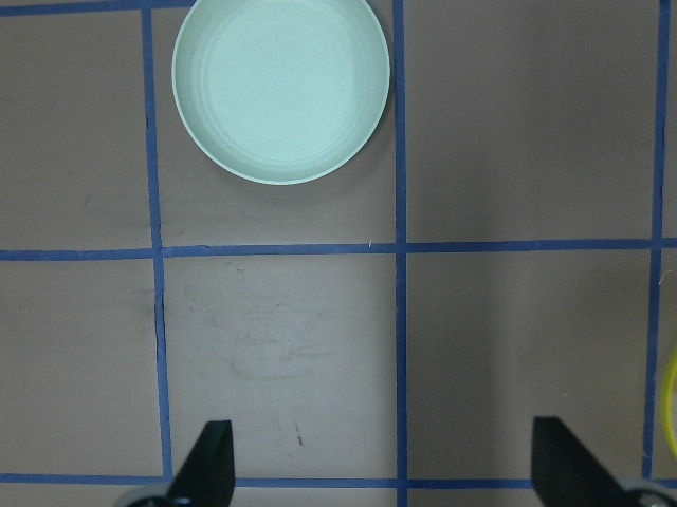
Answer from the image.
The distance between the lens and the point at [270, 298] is 48.8 cm.
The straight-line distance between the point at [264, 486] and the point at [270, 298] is 19.7 cm.
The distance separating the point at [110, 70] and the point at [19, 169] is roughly 13.7 cm.
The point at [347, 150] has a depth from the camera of 45.8 cm.
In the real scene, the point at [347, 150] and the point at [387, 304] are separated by 15.5 cm, point to point.
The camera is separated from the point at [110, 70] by 47.7 cm.
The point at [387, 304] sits 48.3 cm from the camera.
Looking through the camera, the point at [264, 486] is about 50.5 cm away.
